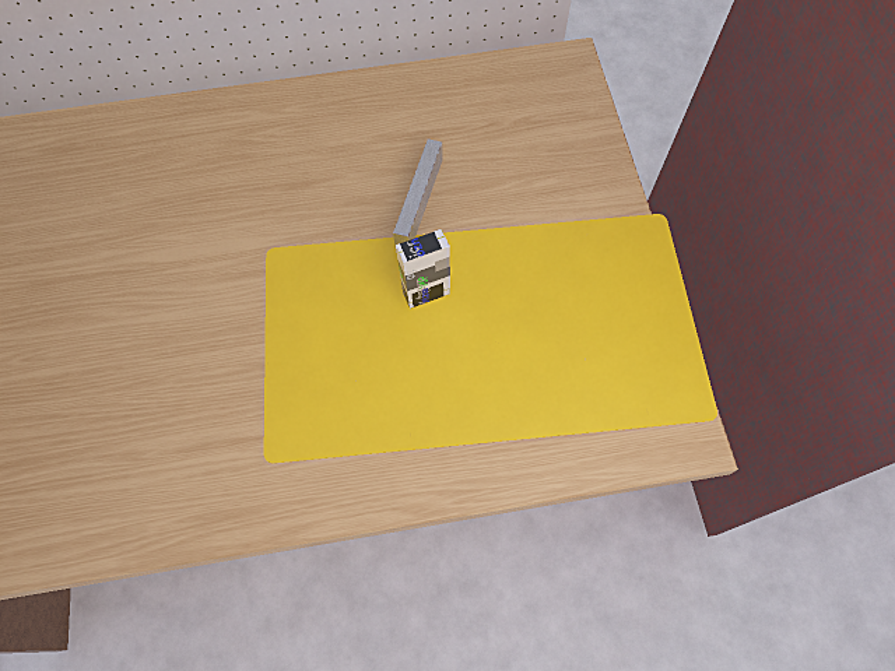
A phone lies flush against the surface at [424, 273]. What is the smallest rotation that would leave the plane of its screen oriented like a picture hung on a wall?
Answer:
0°
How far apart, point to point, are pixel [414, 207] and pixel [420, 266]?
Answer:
5.0 inches
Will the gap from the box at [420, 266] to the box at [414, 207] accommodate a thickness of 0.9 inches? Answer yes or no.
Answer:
Yes
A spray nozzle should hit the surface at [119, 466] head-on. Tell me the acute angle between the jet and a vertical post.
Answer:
0°
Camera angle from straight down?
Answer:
24°
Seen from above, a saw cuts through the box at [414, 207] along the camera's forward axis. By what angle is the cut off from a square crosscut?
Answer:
74°
